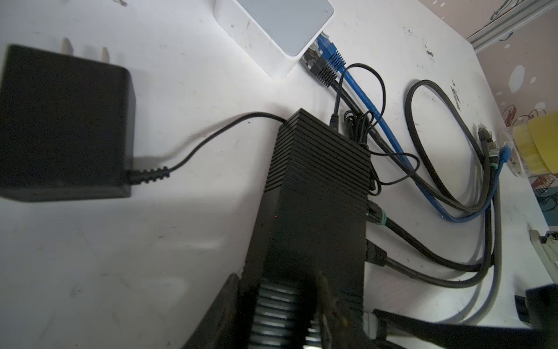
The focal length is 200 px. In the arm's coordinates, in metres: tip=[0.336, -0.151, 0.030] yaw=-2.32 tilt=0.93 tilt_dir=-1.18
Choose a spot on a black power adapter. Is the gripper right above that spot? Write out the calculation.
Black power adapter: at (68, 97)
Going straight down, the gripper lands at: (276, 283)
Offset right in the picture ≈ -0.088 m
Offset up in the picture ≈ 0.064 m
Picture right, in the arm's axes = (cos(yaw), sin(yaw)) = (cos(-2.32), sin(-2.32)) = (-0.681, -0.732)
Picture up, in the arm's axes = (-sin(yaw), cos(yaw)) = (0.732, -0.681)
Move = offset right × picture right + offset up × picture up = -0.088 × (-0.681, -0.732) + 0.064 × (0.732, -0.681) = (0.107, 0.021) m
Goal = tip + move = (0.336, -0.151) + (0.107, 0.021) = (0.443, -0.130) m
Length of the move = √(0.107² + 0.021²) = 0.109 m
Lined up (within 0.02 m)? 0.109 ≥ 0.02, so no
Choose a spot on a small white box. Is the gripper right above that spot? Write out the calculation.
Small white box: at (274, 28)
Going straight down, the gripper lands at: (276, 283)
Offset right in the picture ≈ -0.004 m
Offset up in the picture ≈ 0.151 m
Picture right, in the arm's axes = (cos(yaw), sin(yaw)) = (cos(-2.32), sin(-2.32)) = (-0.681, -0.732)
Picture up, in the arm's axes = (-sin(yaw), cos(yaw)) = (0.732, -0.681)
Move = offset right × picture right + offset up × picture up = -0.004 × (-0.681, -0.732) + 0.151 × (0.732, -0.681) = (0.113, -0.100) m
Goal = tip + move = (0.336, -0.151) + (0.113, -0.100) = (0.449, -0.251) m
Length of the move = √(0.113² + (-0.100)²) = 0.151 m
Lined up (within 0.02 m)? 0.151 ≥ 0.02, so no
